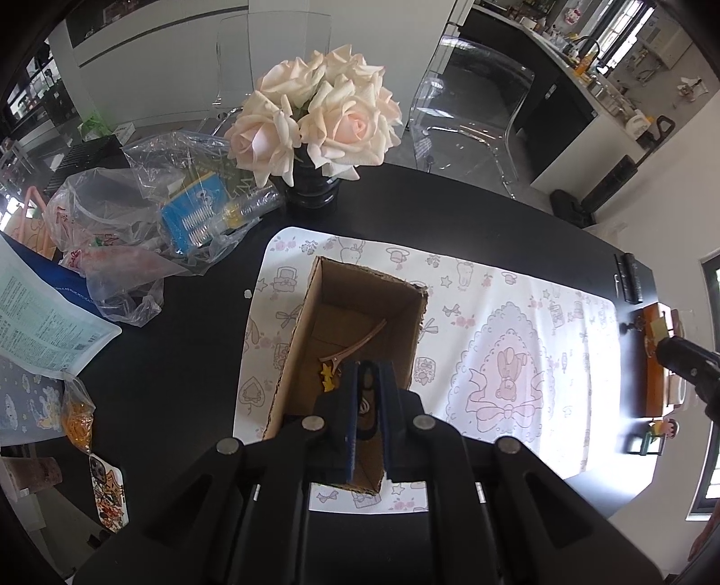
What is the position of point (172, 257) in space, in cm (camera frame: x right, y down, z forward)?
(-29.2, -6.0, 33.5)

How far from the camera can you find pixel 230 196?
1.200ft

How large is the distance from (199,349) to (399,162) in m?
1.345

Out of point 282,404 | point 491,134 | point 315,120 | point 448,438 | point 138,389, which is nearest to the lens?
point 448,438

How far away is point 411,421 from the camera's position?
78mm

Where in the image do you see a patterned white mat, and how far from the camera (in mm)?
(518, 324), 415 mm

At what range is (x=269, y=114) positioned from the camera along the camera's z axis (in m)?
0.187

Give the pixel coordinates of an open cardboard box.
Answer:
(311, 315)

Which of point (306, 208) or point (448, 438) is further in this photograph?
point (306, 208)

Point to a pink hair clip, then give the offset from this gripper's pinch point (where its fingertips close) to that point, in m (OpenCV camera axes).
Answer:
(350,349), offset (-0.021, 0.032, 0.217)

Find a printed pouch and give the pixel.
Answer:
(41, 311)

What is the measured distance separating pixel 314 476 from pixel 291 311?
310 mm

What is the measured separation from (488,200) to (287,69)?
0.427 m

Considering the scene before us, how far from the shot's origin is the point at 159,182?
12.79 inches

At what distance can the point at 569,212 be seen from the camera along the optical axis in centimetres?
144.1

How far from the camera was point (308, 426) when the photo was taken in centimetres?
7.6

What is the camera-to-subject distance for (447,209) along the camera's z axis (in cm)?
45.4

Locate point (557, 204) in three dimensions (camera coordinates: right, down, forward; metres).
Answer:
(1.327, -0.645, 1.513)

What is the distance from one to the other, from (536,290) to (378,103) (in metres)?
0.414

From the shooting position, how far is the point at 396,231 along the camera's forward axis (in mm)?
421

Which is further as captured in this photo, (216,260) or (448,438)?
(216,260)
